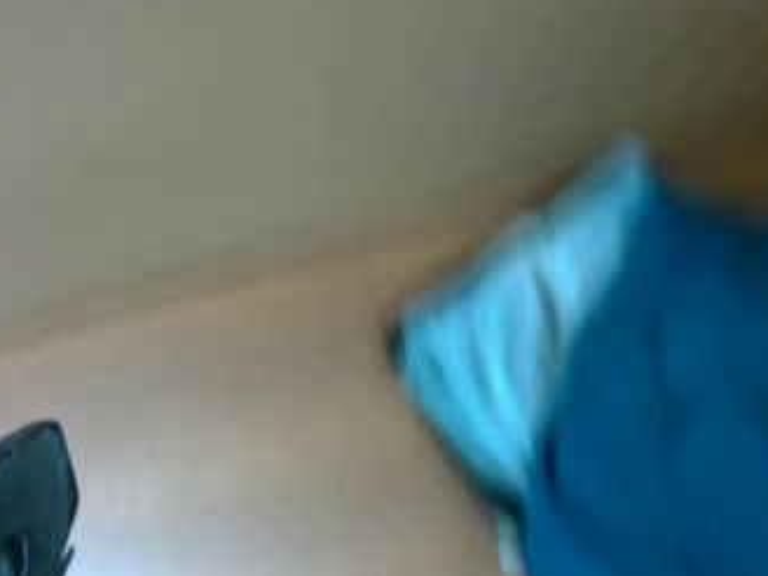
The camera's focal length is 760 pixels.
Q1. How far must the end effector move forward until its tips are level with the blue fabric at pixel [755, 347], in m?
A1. 0.239

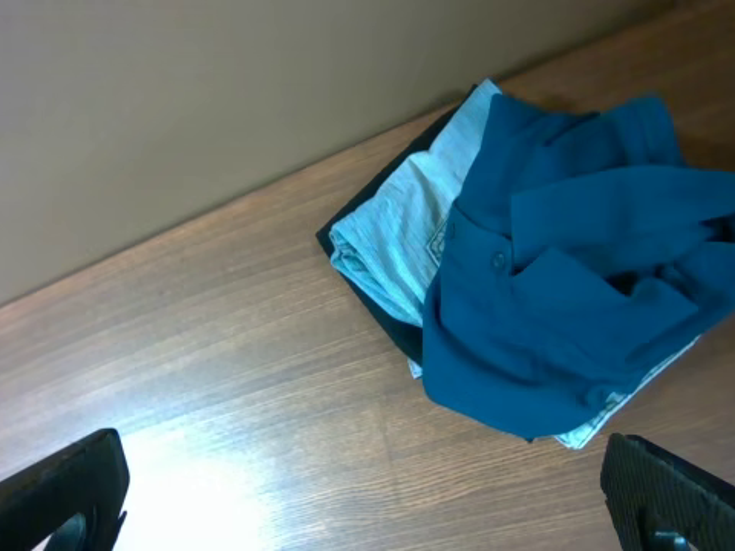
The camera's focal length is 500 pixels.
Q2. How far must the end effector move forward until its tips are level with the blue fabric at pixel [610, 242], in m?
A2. 0.232

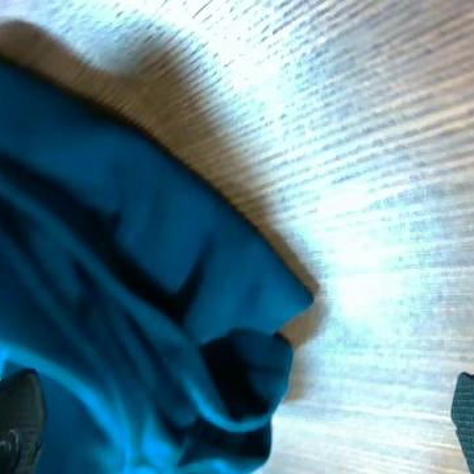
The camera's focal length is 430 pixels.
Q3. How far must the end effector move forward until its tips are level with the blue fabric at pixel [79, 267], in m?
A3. 0.080

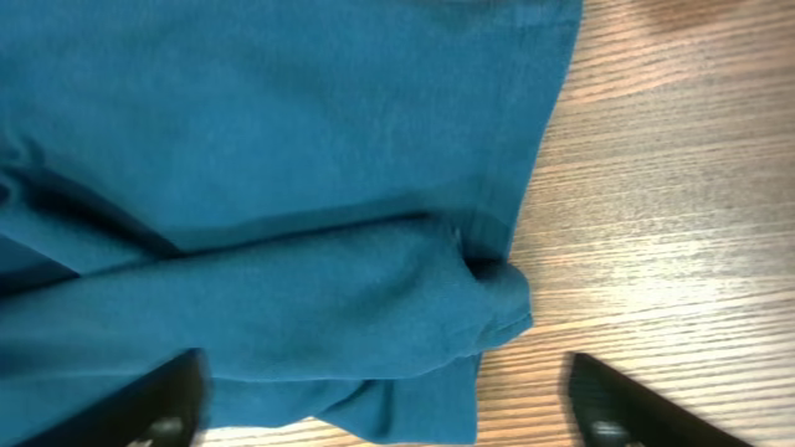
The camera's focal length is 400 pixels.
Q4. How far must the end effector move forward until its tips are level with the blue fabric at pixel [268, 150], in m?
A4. 0.128

